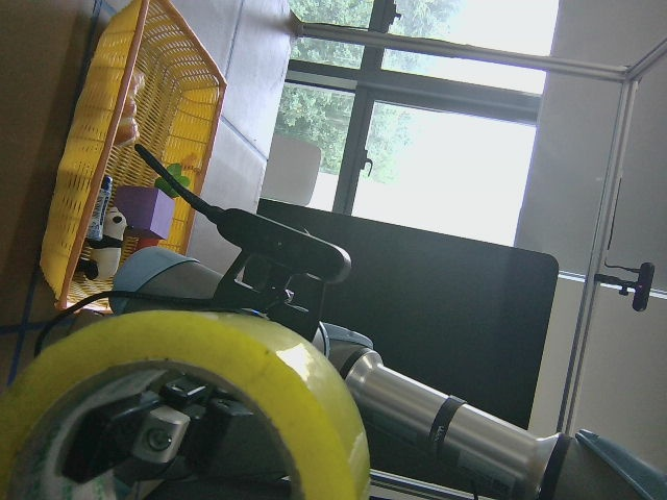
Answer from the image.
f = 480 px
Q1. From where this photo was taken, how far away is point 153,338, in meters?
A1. Roughly 0.179 m.

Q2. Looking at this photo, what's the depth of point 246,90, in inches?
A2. Roughly 43.5 in.

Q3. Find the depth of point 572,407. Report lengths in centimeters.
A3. Roughly 118.9 cm.

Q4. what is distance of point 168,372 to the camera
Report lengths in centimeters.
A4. Roughly 21.9 cm.

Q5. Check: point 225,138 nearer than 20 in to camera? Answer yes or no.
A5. No.

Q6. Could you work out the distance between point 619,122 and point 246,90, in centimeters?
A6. Roughly 93.1 cm.

